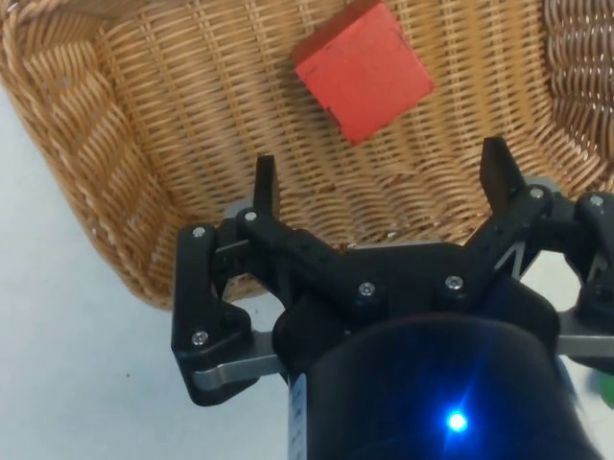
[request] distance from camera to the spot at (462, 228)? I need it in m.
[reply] Roughly 0.332m.
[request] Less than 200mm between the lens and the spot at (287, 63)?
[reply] Nope.
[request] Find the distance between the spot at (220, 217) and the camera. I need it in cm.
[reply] Roughly 36.8cm.
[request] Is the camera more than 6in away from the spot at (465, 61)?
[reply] Yep.
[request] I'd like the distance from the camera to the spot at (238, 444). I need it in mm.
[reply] Roughly 498mm.
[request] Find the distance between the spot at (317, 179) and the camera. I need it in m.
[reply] Roughly 0.362m.
